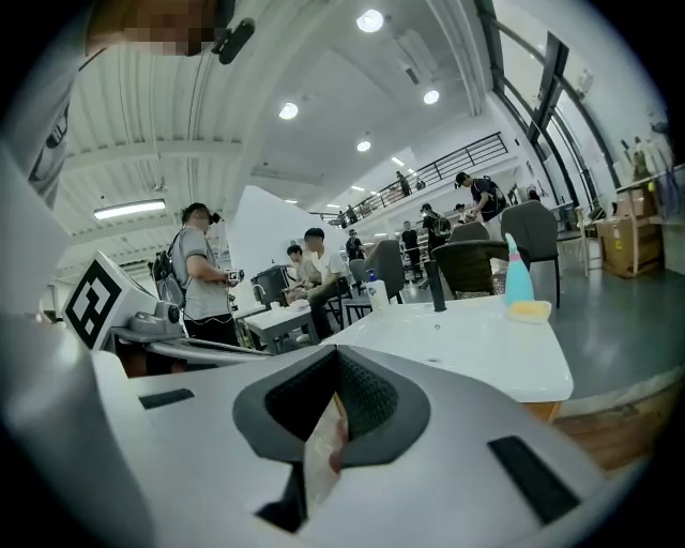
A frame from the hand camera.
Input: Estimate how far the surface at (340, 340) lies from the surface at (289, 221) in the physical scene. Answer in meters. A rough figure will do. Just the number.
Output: 4.3
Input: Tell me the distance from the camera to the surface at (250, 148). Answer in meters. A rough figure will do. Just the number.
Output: 1.5
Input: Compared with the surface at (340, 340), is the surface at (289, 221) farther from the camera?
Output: yes
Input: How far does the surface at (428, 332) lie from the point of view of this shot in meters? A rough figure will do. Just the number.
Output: 0.4
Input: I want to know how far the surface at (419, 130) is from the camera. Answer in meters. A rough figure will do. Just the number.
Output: 4.6
